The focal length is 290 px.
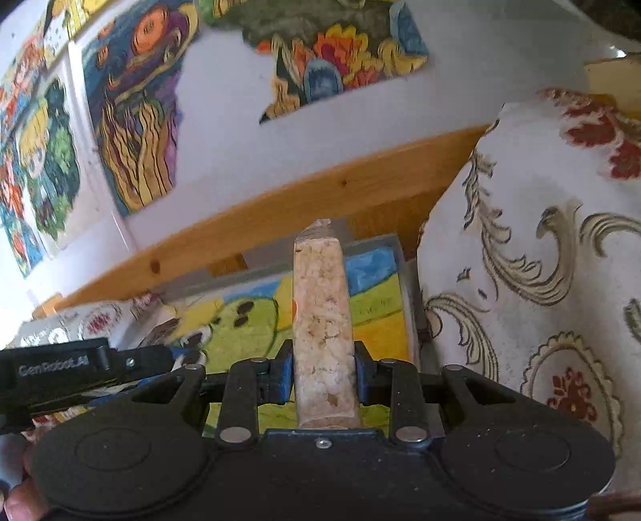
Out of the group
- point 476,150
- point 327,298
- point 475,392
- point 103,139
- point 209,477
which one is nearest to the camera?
point 209,477

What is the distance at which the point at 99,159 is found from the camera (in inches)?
14.83

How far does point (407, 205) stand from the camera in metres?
0.304

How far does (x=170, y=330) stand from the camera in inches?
14.40

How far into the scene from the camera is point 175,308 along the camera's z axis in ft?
1.288

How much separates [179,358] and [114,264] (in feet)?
0.968

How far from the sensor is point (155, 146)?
0.368 m

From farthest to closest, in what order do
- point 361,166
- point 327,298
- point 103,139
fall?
1. point 103,139
2. point 361,166
3. point 327,298

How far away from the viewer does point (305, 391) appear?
4.23 inches

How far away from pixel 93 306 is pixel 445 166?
1.636 ft

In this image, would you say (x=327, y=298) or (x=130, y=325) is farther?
(x=130, y=325)

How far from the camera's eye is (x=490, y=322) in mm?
159

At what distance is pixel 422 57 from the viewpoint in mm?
287

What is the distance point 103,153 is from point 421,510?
56.8cm

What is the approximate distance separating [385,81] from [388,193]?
0.154 m

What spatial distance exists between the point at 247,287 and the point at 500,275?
0.924ft

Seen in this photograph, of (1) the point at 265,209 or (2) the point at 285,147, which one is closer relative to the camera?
(1) the point at 265,209

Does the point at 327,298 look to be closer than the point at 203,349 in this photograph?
Yes

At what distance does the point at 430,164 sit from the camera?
0.929ft

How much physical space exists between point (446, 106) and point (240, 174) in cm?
28.7

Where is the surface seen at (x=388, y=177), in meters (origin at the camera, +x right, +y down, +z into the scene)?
(0.067, -0.103, 0.296)

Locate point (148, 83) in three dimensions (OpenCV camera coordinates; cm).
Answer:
(-26.6, -29.1, 32.4)

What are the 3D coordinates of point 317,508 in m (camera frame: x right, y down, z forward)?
(-0.001, 0.038, 0.038)
